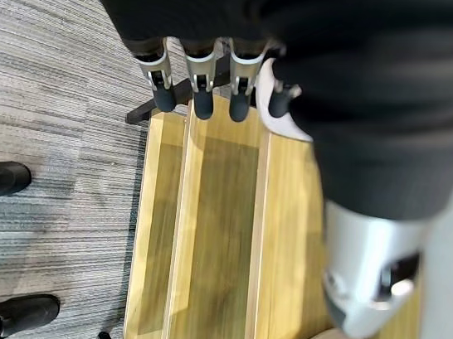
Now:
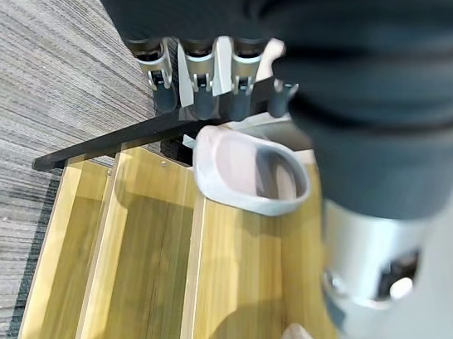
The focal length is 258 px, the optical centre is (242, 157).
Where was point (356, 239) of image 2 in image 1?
on the gripper
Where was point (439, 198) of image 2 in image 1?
on the gripper
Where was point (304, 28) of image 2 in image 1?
on the gripper
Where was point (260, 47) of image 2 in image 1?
on the gripper
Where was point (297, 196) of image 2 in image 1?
hidden
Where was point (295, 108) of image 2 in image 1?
on the gripper
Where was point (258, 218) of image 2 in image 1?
hidden
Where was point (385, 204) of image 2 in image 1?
on the gripper
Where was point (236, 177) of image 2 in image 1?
hidden
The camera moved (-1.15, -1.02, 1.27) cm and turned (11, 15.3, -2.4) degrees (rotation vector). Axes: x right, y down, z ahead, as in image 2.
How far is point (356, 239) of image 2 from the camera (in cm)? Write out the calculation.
Match in image 1: it moves with the camera, so can't triangulate
Depth ≈ 6.7 cm
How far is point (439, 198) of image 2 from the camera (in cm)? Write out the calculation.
Match in image 1: it moves with the camera, so can't triangulate
Depth ≈ 6.0 cm
